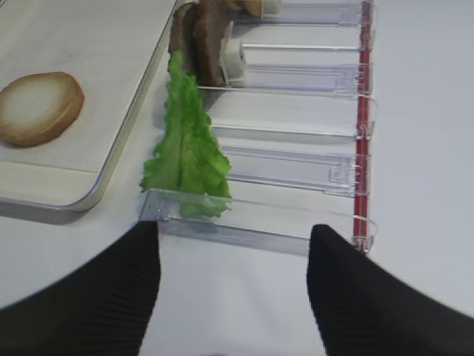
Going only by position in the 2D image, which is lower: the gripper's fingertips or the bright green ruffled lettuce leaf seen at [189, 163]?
In the 2D image, the gripper's fingertips appear lower than the bright green ruffled lettuce leaf seen at [189, 163].
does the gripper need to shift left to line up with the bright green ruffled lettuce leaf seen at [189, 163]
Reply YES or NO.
YES
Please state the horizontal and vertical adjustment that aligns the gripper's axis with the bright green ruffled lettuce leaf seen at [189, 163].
You'd move 1.4in to the left and 1.3in down.
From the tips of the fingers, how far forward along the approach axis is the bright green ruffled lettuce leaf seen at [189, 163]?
6.1in ahead.
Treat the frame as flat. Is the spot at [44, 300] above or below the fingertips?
The spot at [44, 300] appears below the fingertips in the frame.
